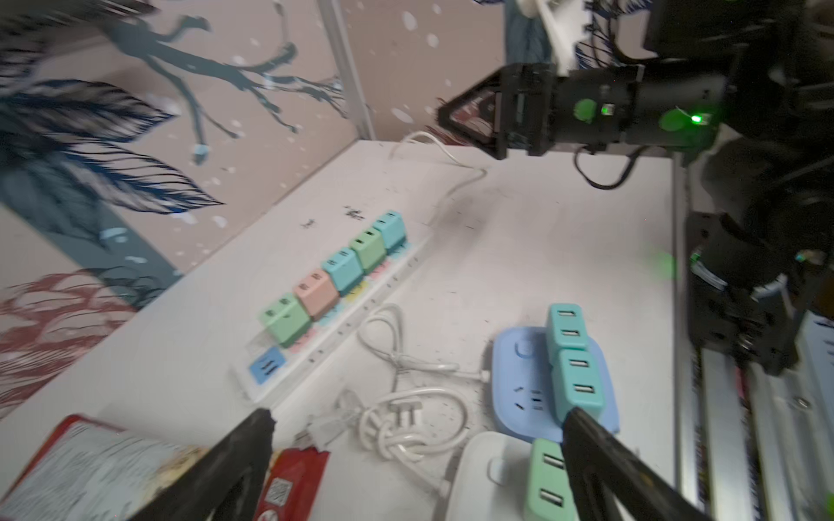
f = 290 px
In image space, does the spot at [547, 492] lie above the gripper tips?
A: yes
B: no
B
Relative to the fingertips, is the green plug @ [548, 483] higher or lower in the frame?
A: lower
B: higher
A
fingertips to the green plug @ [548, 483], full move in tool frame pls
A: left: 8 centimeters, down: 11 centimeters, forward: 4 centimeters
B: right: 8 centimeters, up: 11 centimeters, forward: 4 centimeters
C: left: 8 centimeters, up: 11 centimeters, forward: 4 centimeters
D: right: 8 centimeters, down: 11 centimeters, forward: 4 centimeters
D
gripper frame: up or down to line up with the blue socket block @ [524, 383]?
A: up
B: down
B
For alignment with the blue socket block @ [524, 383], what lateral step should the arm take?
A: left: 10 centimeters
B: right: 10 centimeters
B
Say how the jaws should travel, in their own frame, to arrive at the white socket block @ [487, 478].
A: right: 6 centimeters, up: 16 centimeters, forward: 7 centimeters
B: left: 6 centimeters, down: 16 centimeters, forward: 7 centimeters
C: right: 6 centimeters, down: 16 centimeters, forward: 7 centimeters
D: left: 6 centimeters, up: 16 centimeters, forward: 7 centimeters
C
